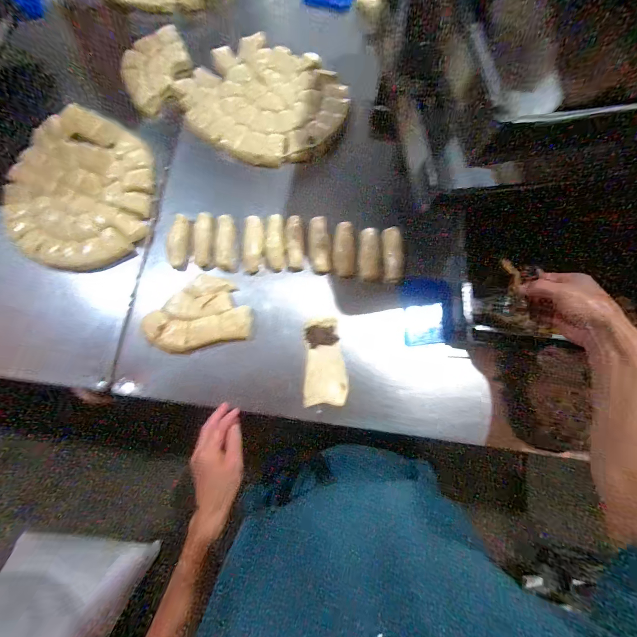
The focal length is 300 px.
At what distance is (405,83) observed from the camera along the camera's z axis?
0.484 meters

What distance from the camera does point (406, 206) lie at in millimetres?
549

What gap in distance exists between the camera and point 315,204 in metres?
0.579

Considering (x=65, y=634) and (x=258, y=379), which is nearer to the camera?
(x=258, y=379)

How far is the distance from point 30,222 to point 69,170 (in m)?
0.125

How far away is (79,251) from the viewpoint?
1.859ft

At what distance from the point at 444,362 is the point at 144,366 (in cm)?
53.4

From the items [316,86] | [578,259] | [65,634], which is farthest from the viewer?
[65,634]

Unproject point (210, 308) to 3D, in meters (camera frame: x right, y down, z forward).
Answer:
(-0.194, -0.017, 0.540)

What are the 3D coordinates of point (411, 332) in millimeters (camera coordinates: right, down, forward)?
(165, 24, 536)

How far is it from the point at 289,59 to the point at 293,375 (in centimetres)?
65.2

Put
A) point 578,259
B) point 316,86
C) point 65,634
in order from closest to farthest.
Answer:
point 578,259
point 316,86
point 65,634

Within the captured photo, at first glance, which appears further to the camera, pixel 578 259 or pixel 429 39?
pixel 578 259

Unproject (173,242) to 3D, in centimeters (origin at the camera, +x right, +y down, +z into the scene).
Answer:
(-26.8, -14.2, 56.1)

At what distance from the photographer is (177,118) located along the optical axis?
63.1 cm

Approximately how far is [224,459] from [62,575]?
111.9 centimetres

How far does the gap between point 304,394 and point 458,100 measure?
52.9 cm

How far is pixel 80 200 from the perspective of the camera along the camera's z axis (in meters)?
0.586

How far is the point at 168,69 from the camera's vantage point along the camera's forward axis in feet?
2.124

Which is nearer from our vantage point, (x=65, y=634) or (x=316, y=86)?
(x=316, y=86)

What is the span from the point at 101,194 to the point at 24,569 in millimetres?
1235

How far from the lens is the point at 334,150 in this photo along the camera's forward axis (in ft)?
1.944

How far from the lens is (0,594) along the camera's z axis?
911mm
